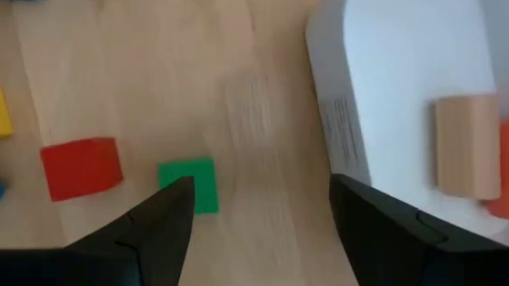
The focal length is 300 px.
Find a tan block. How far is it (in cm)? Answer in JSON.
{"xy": [466, 145], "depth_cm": 16.9}
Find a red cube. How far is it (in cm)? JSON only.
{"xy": [81, 167], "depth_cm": 15.0}
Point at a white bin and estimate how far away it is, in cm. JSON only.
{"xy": [404, 81], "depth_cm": 19.3}
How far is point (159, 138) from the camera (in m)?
0.183
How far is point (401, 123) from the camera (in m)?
0.193
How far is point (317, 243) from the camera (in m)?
0.193
